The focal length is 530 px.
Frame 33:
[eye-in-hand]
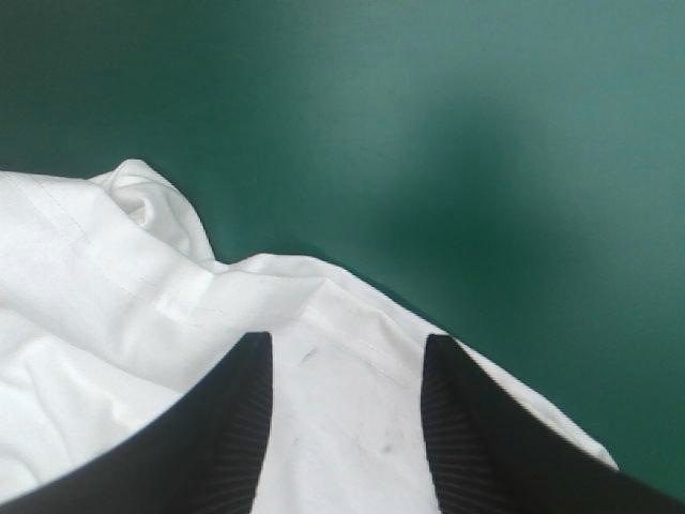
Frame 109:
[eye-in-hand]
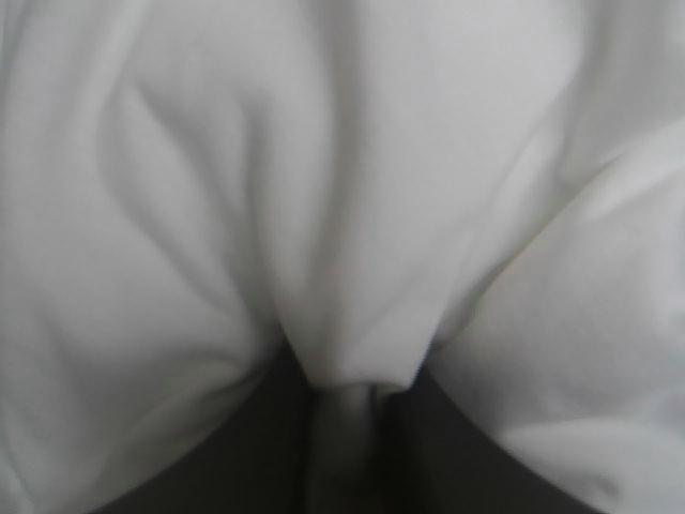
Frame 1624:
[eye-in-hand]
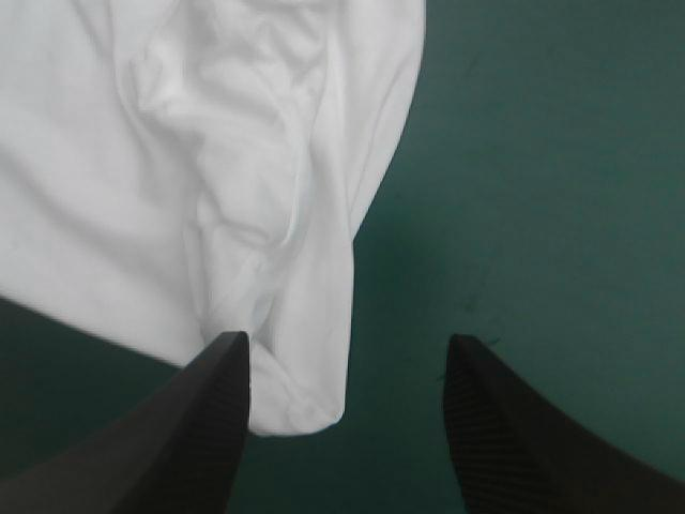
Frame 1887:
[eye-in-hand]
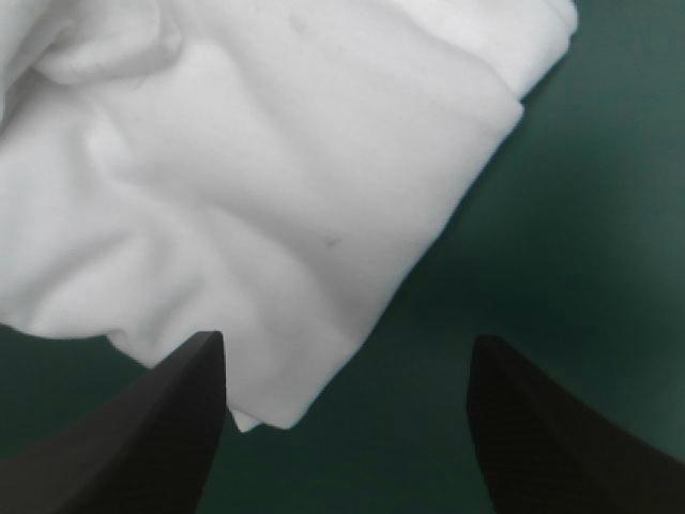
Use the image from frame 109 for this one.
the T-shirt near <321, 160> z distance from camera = 3.9 inches.
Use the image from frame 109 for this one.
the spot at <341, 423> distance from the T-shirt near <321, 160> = 2.0 inches.
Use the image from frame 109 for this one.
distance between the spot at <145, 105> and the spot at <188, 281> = 1.4 inches.
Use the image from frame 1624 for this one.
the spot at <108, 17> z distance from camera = 10.9 inches.
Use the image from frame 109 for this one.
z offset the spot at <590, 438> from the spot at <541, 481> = 1.6 inches.
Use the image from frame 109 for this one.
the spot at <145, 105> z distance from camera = 4.1 inches.
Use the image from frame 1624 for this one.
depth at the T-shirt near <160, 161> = 10.9 inches.
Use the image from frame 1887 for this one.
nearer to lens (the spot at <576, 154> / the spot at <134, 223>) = The spot at <576, 154>.
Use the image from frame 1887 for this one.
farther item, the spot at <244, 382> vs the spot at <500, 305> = The spot at <244, 382>.
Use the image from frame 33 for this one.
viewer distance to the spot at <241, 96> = 7.7 inches.
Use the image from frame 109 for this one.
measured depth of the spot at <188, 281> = 4.2 inches.
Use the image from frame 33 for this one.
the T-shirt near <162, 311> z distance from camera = 8.3 inches.
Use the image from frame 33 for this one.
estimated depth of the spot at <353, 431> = 8.3 inches.
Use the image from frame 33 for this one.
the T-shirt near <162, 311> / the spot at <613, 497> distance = 7.1 inches.
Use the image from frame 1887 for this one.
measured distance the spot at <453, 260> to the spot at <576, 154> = 1.7 inches.
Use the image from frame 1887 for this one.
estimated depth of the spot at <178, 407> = 3.6 inches.
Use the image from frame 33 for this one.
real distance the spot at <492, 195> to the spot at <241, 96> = 3.8 inches.
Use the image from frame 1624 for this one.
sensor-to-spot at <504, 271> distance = 10.6 inches.
